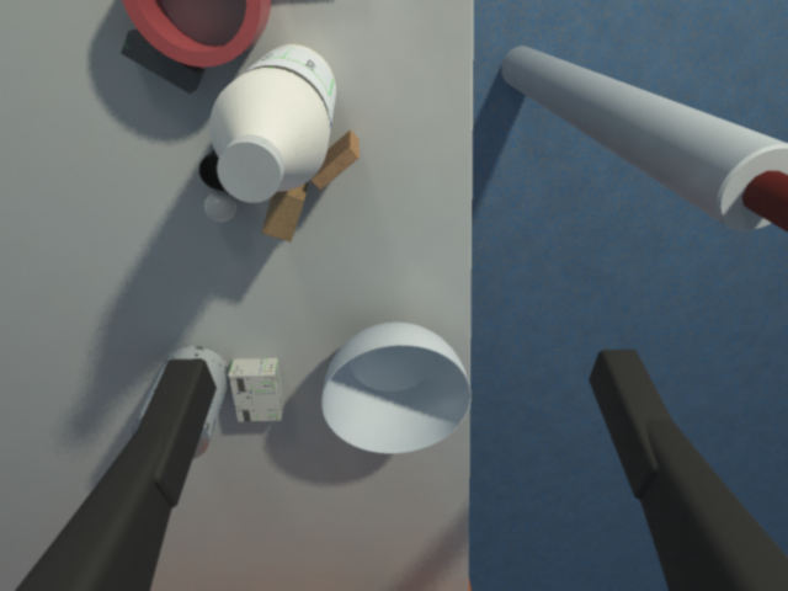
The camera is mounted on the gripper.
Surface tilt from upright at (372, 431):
10°
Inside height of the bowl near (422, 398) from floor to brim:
73 mm
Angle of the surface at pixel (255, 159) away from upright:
90°
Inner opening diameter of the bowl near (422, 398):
158 mm
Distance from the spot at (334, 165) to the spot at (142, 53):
169 mm
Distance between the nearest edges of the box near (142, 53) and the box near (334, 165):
114 mm
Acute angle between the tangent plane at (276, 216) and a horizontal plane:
0°
